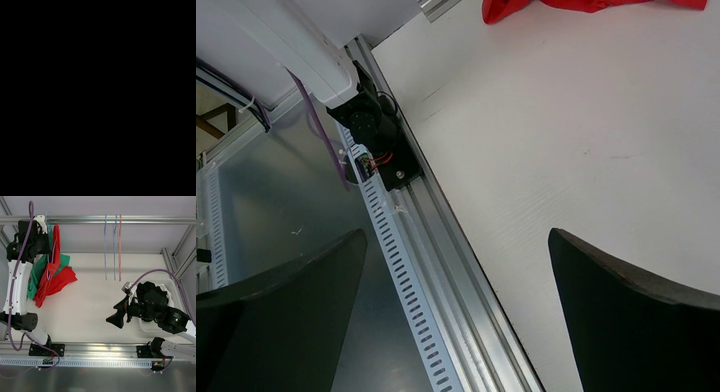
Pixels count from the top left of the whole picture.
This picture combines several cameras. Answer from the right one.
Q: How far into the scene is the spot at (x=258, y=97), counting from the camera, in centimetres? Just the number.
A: 71.6
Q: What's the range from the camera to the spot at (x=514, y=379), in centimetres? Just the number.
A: 37.8
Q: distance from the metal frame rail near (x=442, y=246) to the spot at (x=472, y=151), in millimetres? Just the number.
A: 154
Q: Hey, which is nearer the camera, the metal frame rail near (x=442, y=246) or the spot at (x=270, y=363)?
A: spot at (x=270, y=363)
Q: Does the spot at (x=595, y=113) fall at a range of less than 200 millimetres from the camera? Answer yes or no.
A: No
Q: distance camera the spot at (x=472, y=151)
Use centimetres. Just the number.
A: 50.4
